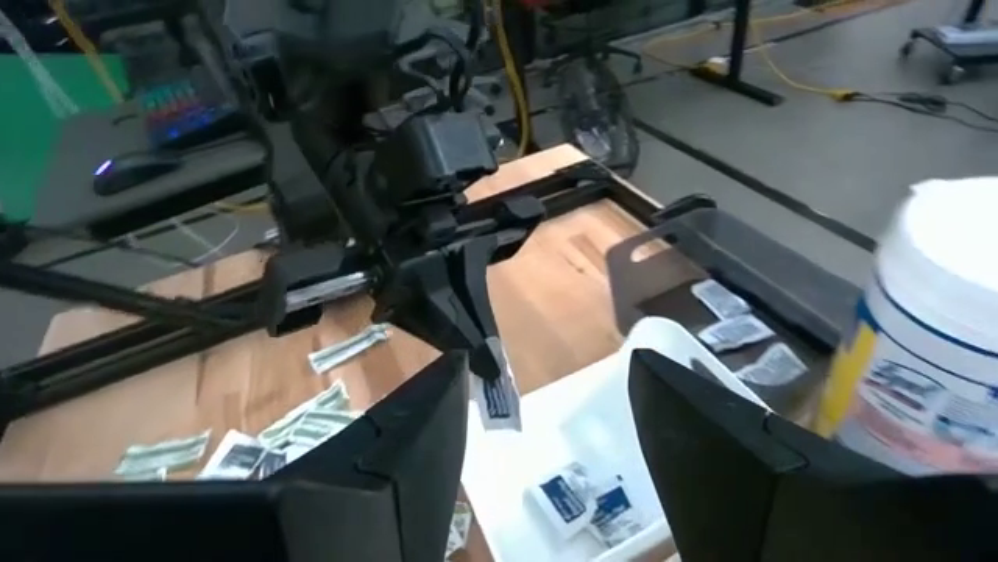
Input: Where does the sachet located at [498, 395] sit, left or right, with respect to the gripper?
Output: left
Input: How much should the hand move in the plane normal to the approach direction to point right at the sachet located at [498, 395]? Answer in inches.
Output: left 0.6 inches / down 3.9 inches
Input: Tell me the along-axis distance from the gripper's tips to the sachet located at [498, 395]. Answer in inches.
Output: 5.5 inches
